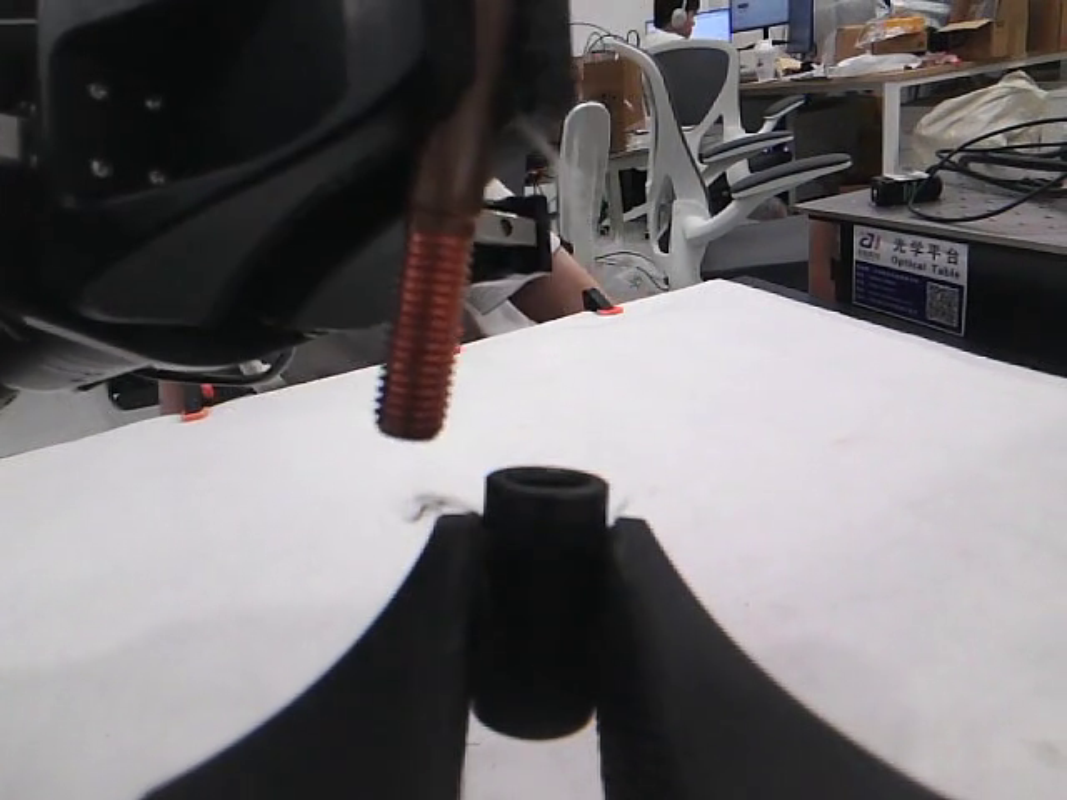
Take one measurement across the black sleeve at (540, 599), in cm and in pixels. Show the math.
Physical size ~ 3.4 cm
Edge pixels: (526, 739), (554, 469)
Size in the image = sqrt((554 - 526)**2 + (739 - 469)**2) = 271 px
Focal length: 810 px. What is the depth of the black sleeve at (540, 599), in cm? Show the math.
Depth = focal length * physical size / size in the image = 810 * 3.4 / 271 = 10.2 cm
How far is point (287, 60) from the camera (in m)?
0.099
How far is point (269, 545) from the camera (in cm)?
40.1
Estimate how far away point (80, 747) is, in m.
0.283
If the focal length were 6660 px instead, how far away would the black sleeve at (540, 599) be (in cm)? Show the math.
Depth = focal length * physical size / size in the image = 6660 * 3.4 / 271 = 83.6 cm
